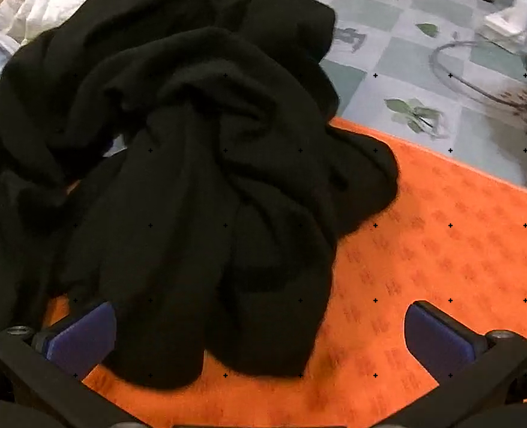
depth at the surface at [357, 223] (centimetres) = 29.1
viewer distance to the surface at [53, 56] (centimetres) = 25.1
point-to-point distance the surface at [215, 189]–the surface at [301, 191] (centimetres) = 4.3
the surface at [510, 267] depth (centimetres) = 28.2
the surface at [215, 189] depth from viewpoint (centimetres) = 22.8
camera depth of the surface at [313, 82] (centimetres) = 32.7
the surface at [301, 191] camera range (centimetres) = 22.5
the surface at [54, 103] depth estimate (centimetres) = 25.5
